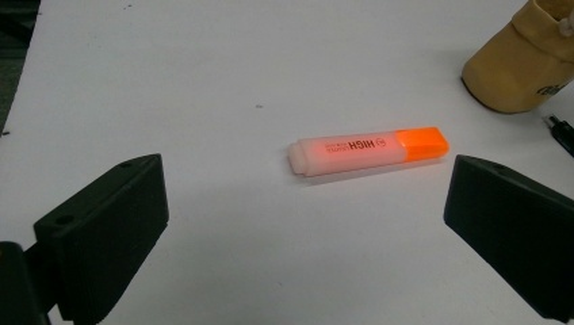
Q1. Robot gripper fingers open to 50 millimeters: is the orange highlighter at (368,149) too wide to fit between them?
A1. no

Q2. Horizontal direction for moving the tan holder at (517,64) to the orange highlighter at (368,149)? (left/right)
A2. left

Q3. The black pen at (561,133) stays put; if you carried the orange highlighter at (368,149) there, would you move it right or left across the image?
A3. right

